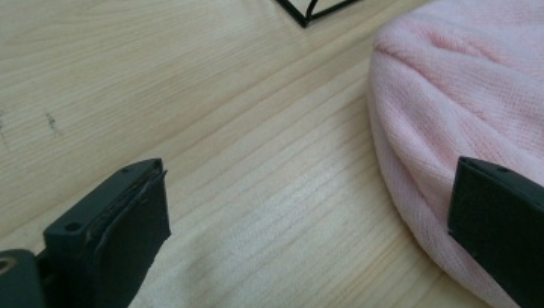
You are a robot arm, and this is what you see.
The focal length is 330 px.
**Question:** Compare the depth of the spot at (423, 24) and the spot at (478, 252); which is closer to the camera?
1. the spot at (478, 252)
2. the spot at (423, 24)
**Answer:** 1. the spot at (478, 252)

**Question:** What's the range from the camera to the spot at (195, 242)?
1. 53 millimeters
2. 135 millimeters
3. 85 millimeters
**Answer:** 2. 135 millimeters

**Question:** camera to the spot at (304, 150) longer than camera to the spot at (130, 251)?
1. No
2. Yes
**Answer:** 2. Yes

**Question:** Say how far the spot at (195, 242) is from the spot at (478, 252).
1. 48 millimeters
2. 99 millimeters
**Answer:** 2. 99 millimeters

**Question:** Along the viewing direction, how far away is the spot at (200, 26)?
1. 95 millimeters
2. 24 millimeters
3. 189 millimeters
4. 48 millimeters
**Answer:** 3. 189 millimeters

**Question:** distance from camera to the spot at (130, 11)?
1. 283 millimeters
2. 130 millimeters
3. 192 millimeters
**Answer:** 3. 192 millimeters

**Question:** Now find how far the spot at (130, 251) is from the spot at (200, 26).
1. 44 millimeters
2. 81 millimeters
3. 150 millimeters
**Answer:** 3. 150 millimeters

